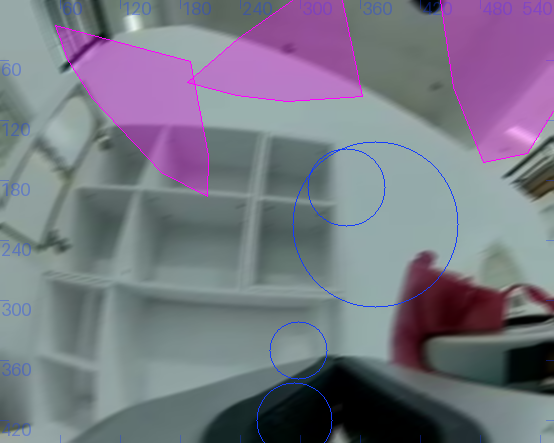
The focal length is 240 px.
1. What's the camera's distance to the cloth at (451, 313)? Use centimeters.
10.9 centimeters
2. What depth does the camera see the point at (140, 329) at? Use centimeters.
77.8 centimeters
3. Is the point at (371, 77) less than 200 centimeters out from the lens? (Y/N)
N
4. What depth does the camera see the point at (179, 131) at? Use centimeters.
94.3 centimeters
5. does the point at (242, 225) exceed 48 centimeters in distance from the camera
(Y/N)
Y
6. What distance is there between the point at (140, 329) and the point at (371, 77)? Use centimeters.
504.1 centimeters
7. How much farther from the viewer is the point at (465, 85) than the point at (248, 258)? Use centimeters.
289.8 centimeters
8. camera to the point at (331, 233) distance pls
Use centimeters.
77.2 centimeters
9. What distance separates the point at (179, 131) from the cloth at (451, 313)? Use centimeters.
105.9 centimeters
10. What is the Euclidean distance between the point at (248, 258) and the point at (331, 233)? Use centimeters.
28.6 centimeters
